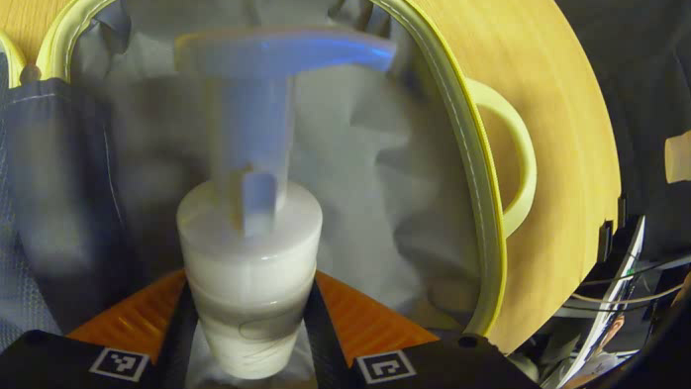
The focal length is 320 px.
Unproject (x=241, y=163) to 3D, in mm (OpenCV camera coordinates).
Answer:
(-28, -9, 82)

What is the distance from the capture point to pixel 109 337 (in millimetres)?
66

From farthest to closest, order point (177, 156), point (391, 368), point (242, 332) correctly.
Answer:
point (177, 156)
point (242, 332)
point (391, 368)

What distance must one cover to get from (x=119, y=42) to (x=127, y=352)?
187mm

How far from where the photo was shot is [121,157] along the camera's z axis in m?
0.142

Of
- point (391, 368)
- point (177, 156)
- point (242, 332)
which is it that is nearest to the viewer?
point (391, 368)

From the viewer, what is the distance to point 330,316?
10.4 centimetres

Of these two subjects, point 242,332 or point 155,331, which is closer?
point 155,331

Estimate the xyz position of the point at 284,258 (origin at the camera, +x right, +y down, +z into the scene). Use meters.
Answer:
(-0.016, 0.021, 0.088)

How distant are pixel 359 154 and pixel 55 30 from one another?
0.683 ft

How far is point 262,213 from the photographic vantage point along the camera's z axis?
8.7 cm

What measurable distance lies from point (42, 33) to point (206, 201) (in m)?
0.229

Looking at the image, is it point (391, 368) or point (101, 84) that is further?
point (101, 84)

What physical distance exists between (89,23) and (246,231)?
0.165 metres

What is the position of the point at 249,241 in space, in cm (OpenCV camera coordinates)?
(-2.6, 1.5, 8.6)

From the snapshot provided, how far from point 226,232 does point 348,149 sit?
0.139 meters

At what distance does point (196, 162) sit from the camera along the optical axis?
16.3 cm

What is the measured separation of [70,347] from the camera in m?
0.053

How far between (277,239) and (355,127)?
144mm

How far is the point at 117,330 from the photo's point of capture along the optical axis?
0.232ft

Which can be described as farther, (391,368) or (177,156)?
(177,156)

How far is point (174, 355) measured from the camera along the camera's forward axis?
0.246ft

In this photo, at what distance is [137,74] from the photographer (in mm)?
145
